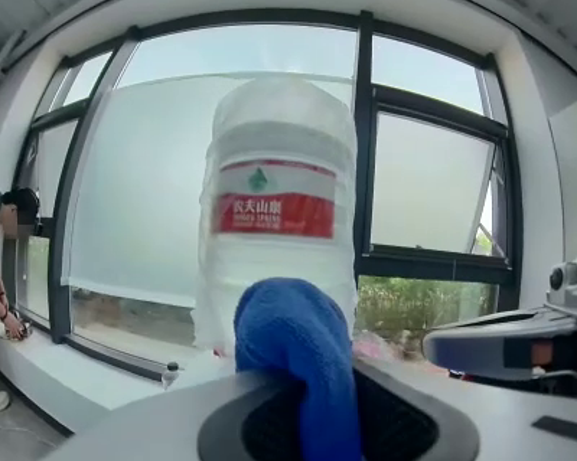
[request] Who is nearer to the camera, the bunched blue cloth or the spot at pixel (182,293)? If it isn't there, say "missing".
[reply] the bunched blue cloth
[request] How far is the spot at pixel (225,288) located from the spot at pixel (245,254)? Use cm.
[reply] around 4.8 centimetres
[request] Find the distance between the spot at pixel (495,268) and the spot at pixel (531,244). Use cm.
[reply] around 27.4 centimetres
